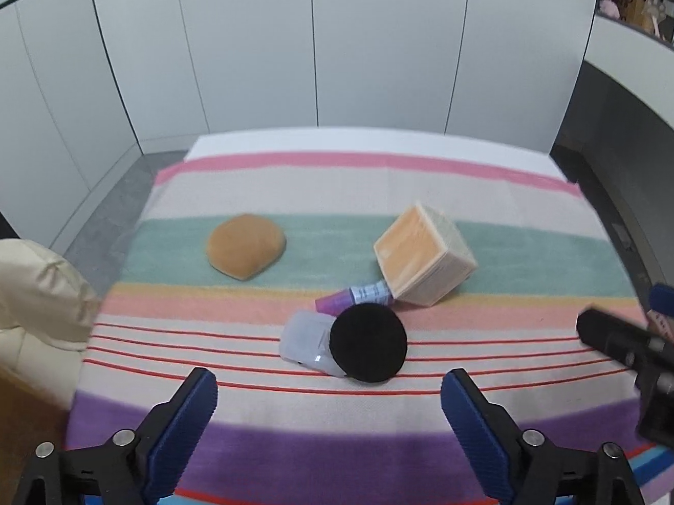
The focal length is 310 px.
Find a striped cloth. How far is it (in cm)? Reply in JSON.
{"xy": [331, 448], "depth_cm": 17.6}
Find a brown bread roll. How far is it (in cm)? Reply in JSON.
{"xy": [245, 253], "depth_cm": 25.1}
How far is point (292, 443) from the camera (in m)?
0.18
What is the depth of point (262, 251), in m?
0.25
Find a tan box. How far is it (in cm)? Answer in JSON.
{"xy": [426, 254], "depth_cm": 19.0}
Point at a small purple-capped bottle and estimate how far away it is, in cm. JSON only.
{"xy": [356, 297], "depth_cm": 21.7}
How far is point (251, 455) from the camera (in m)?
0.17
